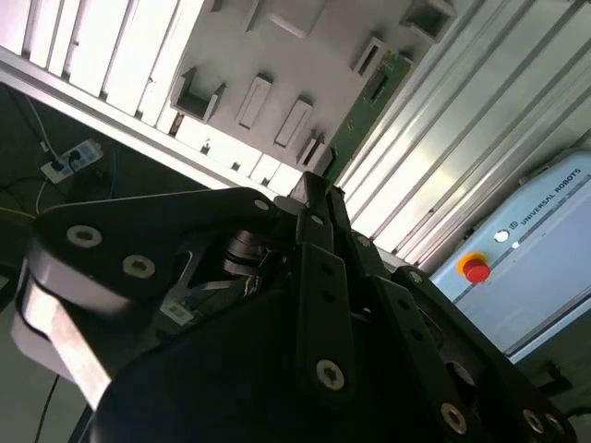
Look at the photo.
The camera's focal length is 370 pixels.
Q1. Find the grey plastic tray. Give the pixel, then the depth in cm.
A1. (276, 55), 35.9 centimeters

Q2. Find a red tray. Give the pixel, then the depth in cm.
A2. I can't find the red tray in this picture.

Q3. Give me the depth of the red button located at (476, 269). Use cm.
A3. ~43.3 centimeters

